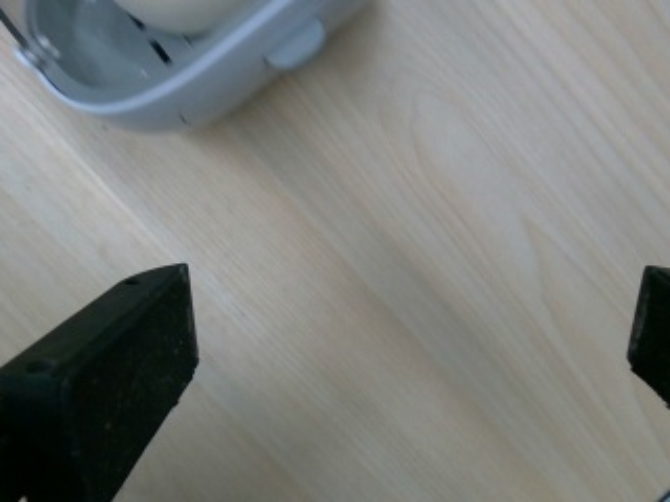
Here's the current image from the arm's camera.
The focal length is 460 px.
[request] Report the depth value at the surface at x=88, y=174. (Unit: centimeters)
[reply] about 19.0 cm
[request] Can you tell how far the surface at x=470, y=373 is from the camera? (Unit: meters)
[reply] about 0.196 m
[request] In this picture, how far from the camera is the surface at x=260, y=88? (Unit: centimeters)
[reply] about 18.7 cm
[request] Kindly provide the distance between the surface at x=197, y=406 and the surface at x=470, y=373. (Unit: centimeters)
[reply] about 11.8 cm
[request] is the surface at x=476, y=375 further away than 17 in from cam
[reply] no
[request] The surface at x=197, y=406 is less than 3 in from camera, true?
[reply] no
